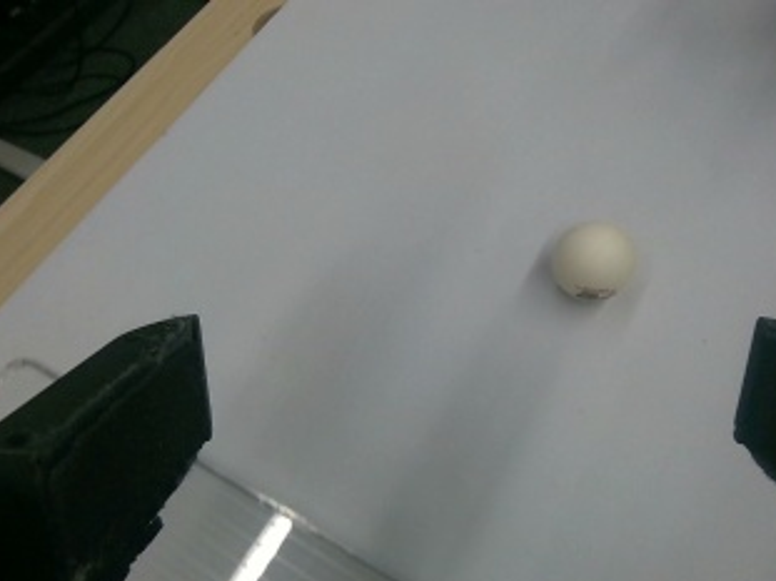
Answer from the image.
Grasp planning: width of the small off-white ball? Answer in cm. Digits only.
=> 3.8
Report the depth value at the small off-white ball. Answer in cm. Digits only.
=> 25.3
